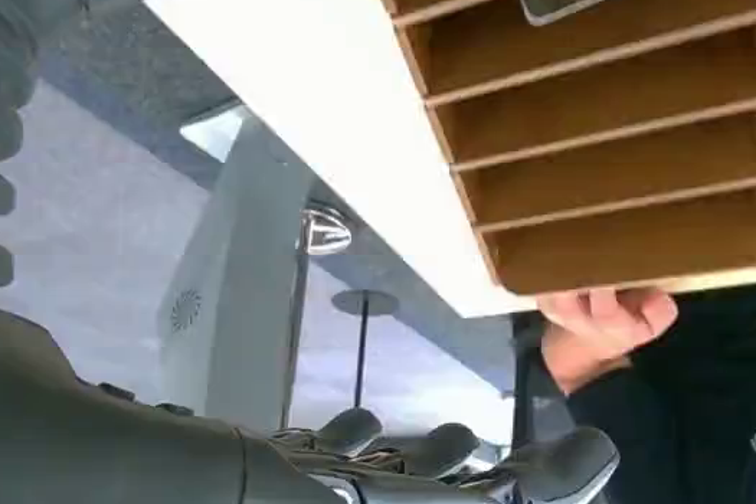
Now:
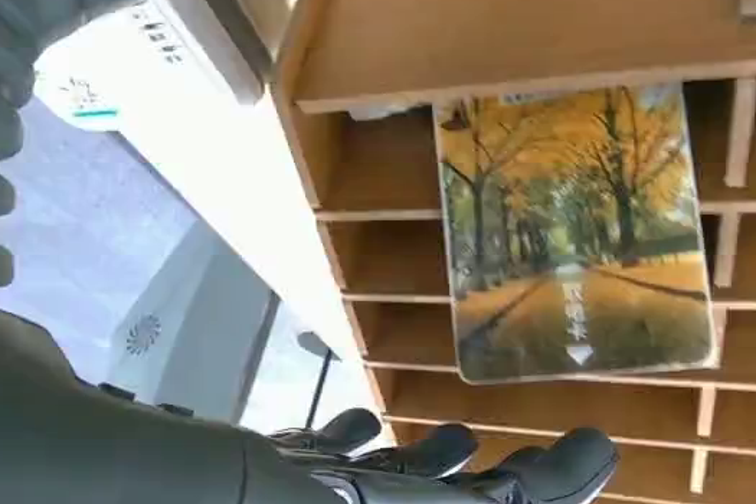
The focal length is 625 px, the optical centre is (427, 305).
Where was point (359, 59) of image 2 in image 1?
out of view
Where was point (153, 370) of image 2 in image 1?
[199, 347]
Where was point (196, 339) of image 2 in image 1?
[237, 303]
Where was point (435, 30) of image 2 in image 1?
out of view
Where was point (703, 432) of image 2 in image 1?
out of view
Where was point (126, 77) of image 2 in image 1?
out of view
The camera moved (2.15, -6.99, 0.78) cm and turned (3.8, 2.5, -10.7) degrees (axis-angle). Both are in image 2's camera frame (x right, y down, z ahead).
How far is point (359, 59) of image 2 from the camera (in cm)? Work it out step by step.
Same point in image 1: out of view, so can't triangulate
Depth ≈ 14.6 cm
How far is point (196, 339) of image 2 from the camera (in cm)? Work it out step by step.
Same point in image 1: (237, 303)
Lens distortion: small
Without the rotation = (237, 303) rotated by (-3.8, -2.5, 10.7) degrees = (207, 306)
Disparity in y = 306 − 339 = -33 px
Pixels from centre = 306 − 305 = 1 px
Depth = (focal length × move down − pixels from centre × move ahead) ÷ disparity = (625 × (-6.99) − 1 × 0.78) ÷ (-33) = (-4368.75 − 0.78) ÷ (-33) = -4369.53 ÷ (-33) = 132.4 cm
